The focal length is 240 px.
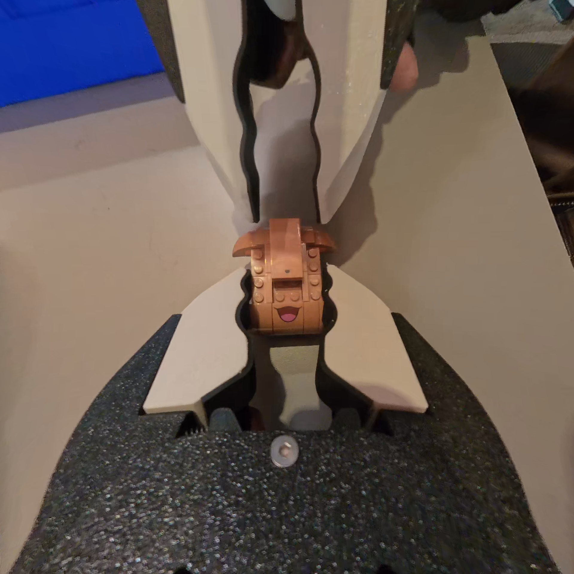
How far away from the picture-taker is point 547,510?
12.7cm

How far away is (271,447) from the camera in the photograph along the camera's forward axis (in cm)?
5.1

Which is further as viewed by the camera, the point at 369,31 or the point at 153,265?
the point at 153,265

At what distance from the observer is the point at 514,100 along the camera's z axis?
21.4 cm

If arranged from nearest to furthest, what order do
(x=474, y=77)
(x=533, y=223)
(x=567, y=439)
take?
(x=567, y=439) < (x=533, y=223) < (x=474, y=77)

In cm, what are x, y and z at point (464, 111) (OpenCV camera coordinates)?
(14.8, -14.6, 20.1)

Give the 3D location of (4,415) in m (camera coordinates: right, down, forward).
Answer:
(-0.171, 0.078, 0.145)

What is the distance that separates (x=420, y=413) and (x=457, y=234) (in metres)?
0.157

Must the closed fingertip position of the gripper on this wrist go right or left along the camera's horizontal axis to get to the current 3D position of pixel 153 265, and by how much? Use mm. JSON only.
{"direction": "left", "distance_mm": 93}

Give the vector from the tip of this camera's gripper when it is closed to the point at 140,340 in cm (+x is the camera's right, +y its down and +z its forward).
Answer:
(-9.4, 4.5, 1.2)

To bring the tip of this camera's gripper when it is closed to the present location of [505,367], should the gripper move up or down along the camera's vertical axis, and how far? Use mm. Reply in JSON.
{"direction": "down", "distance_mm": 58}

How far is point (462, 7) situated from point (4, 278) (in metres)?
0.418

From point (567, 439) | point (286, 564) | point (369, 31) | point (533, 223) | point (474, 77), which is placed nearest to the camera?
point (286, 564)

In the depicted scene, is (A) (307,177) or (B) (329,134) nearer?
(B) (329,134)

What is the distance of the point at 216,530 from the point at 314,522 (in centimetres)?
1.6

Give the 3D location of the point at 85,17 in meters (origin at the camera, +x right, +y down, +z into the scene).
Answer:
(-0.146, -0.196, 0.175)

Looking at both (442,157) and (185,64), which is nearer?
(185,64)

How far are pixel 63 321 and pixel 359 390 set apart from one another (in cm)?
19.4

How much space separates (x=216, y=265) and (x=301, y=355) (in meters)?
0.084

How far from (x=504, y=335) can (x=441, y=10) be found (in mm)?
284

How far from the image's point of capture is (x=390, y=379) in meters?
0.068

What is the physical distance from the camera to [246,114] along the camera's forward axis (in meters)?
0.101

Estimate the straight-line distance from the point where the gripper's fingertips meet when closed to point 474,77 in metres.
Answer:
0.249

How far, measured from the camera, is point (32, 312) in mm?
163

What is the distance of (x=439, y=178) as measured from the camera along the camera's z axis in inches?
7.25

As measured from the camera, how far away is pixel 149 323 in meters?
0.159

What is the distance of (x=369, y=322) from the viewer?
0.289ft
